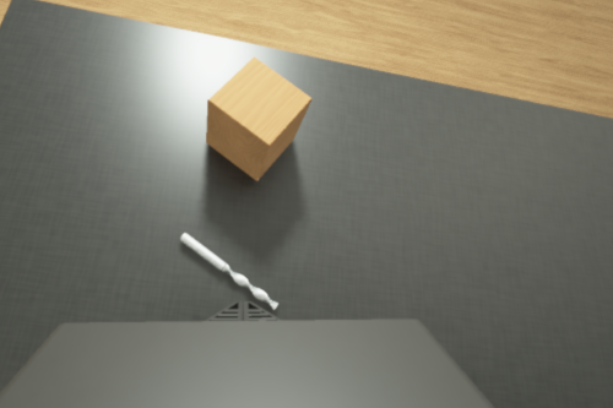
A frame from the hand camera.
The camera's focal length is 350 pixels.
What distance lies between the cube and the tips of the gripper? Round it.
Around 10 centimeters to the cube.

What horizontal-and-vertical displacement aligns the gripper with the surface at x=294, y=97? Round it.
About 3 centimeters to the right and 9 centimeters up.

move needed by the fingertips to reach the surface at x=574, y=204, gripper frame
Round it.
Go 25 centimeters to the right, 1 centimeter up and 11 centimeters forward.

How far in front of the end effector tip, along its axis, is the drill bit? Round it.
Around 5 centimeters forward.

Advance the TCP 10 centimeters along its approach direction: would it remain short of the surface at x=294, y=97?
No

What depth does the camera see the surface at x=312, y=286 at? Round it.
Roughly 21 centimeters.

teleop check: sideways distance from claw to the drill bit? Round it.
It comes to 1 centimeter to the left.

If the gripper were to line up with the surface at x=312, y=286, would it shift left or right?
That's right.

